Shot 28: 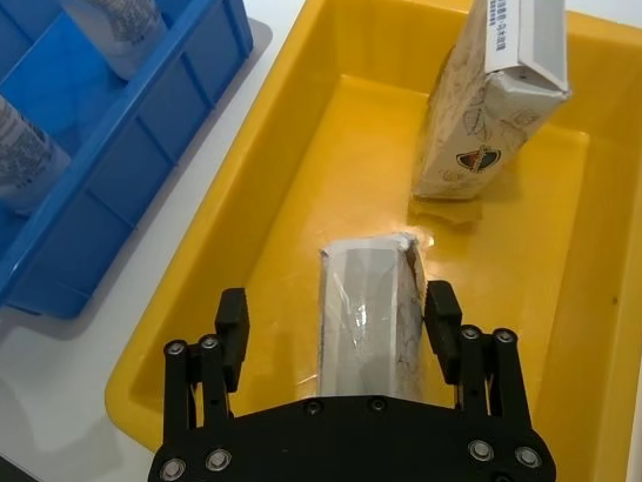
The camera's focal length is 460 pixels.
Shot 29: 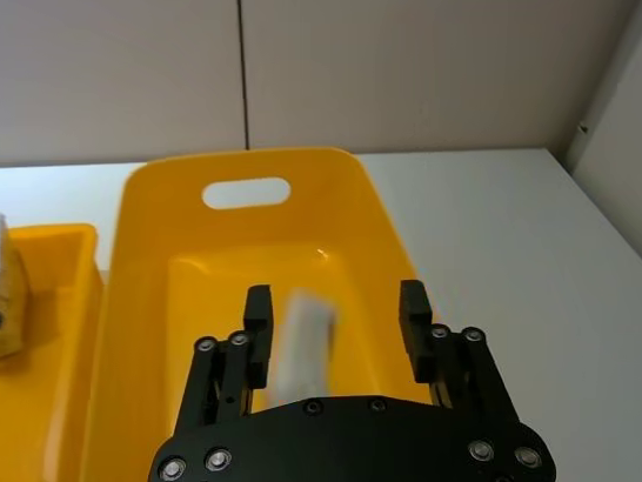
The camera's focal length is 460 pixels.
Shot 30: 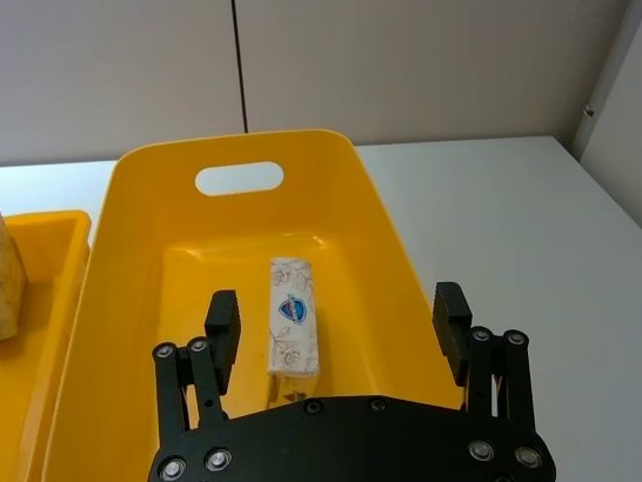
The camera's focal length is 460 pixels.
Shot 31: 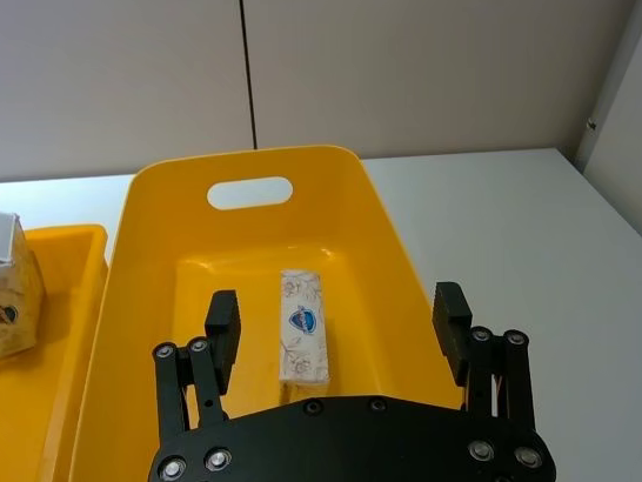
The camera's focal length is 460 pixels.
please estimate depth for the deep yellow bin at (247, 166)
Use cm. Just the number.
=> 42.9
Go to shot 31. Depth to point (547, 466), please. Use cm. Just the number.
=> 10.7
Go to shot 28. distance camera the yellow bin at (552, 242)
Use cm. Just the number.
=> 24.8
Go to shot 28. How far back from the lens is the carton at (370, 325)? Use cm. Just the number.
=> 15.7
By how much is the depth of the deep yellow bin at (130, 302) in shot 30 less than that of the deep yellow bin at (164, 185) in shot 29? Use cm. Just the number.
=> 5.8
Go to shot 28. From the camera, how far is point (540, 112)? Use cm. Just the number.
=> 17.5
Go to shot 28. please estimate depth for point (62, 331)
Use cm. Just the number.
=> 26.1
